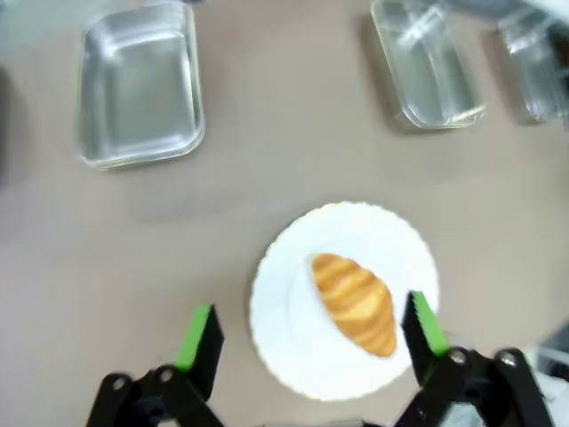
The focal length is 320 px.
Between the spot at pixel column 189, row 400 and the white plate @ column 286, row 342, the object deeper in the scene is the white plate @ column 286, row 342.
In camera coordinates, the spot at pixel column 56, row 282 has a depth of 289 mm.
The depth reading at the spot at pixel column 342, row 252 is 351 mm.
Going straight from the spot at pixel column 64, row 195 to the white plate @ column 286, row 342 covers 293 mm.
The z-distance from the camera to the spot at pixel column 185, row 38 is 328 mm.
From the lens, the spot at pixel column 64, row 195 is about 297 mm away.
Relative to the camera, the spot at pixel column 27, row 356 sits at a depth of 272 mm.
